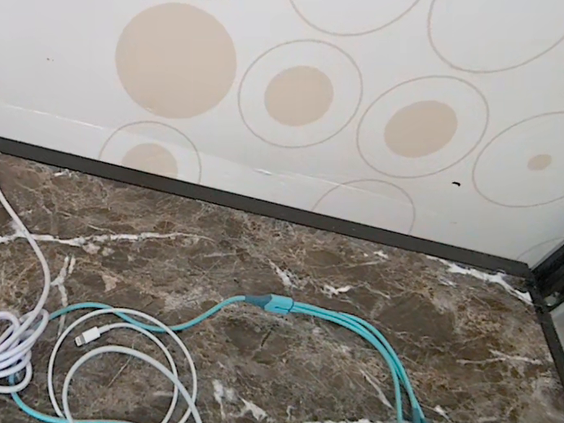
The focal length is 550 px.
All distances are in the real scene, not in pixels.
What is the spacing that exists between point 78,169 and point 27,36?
12.0 cm

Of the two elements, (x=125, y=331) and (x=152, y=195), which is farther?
(x=152, y=195)

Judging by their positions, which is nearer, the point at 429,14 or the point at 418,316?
the point at 429,14

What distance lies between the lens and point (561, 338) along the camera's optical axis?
25.41 inches

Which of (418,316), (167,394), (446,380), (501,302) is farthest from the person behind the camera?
(501,302)

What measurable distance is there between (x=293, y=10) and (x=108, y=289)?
9.85 inches

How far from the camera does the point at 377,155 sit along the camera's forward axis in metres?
0.550

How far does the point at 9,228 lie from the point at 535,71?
43.3 cm

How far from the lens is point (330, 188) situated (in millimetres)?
577

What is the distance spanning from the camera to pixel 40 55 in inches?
17.81

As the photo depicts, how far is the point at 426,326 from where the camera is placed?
1.706ft

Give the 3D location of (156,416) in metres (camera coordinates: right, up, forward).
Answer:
(-0.089, -0.135, 0.371)

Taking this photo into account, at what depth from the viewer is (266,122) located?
1.701 feet

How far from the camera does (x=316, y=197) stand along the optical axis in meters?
0.581

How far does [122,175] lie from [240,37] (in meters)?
0.160

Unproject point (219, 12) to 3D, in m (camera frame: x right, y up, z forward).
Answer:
(-0.053, 0.147, 0.443)

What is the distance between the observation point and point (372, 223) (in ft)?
2.002

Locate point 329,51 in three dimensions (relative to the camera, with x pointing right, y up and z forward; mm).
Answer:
(32, 120, 475)

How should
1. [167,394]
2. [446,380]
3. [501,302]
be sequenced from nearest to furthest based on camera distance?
[167,394]
[446,380]
[501,302]

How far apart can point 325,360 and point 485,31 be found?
0.263m

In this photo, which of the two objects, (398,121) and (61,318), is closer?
(61,318)

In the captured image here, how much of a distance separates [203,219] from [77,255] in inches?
4.86

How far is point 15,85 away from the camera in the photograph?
1.539 feet
